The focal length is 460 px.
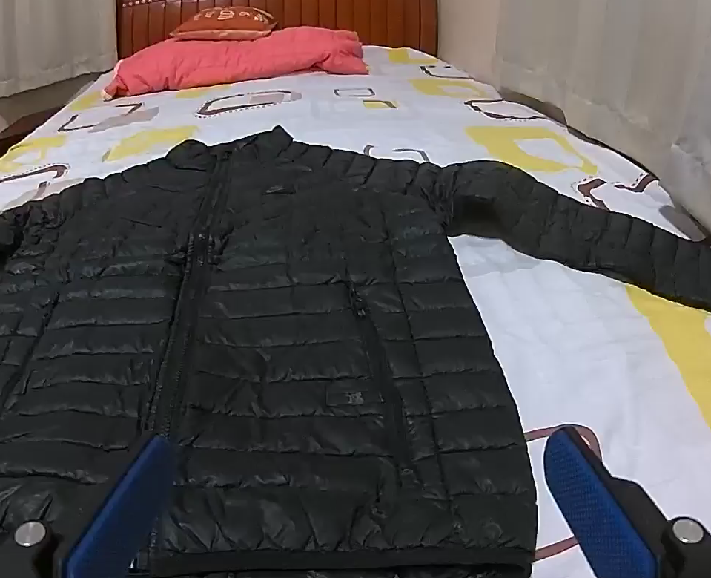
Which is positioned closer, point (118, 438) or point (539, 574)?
point (539, 574)

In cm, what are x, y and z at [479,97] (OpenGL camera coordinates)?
(34.1, 53.5, -115.5)

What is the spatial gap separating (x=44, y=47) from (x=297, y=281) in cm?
198.7

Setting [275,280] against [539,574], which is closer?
[539,574]

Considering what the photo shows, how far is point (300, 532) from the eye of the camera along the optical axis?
0.723 feet

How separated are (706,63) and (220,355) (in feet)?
2.311

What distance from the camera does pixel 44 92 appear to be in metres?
1.621

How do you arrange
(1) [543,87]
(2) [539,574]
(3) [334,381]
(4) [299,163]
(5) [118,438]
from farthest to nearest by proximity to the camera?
(1) [543,87], (4) [299,163], (3) [334,381], (5) [118,438], (2) [539,574]

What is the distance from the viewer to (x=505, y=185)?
0.534 metres

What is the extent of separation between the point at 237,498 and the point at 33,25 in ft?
7.153

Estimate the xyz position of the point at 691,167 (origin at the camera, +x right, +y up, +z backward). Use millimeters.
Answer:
(470, 178, -496)

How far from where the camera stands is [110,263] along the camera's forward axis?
43.5 centimetres

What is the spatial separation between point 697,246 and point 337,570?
591 mm

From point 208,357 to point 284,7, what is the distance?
1819 millimetres

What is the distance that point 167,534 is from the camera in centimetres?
20.4

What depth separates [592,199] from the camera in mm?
627

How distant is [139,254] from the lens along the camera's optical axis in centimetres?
45.5

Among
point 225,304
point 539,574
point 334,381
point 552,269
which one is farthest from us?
point 552,269

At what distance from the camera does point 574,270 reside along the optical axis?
18.67 inches

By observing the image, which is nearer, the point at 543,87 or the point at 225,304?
the point at 225,304

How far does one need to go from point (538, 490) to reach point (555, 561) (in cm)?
5.4

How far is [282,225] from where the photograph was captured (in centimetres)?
50.9

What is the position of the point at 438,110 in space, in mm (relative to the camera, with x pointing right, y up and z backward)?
(195, 425, -1010)
